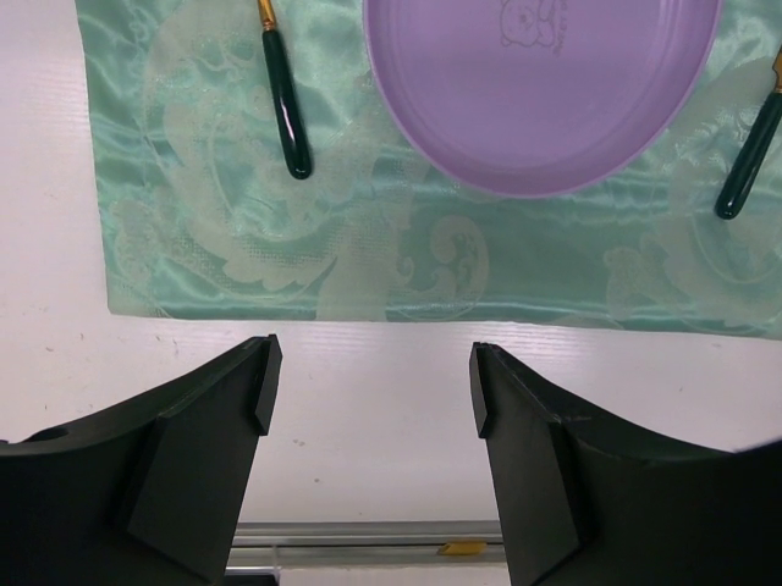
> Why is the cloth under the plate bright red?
The cloth isn't red; it is a shiny pale green with a swirling pattern.
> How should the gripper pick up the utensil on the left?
Close the jaws across the sides of its dark green handle and lift gently so the cloth isn't dragged along.
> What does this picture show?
A purple plate sits on a shiny green patterned cloth between two utensils with dark green handles, on a white surface, with two dark gripper fingers in the foreground.
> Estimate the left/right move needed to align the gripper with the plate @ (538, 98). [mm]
right: 94
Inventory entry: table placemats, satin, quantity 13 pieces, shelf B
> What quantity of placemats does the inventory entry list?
13 pieces
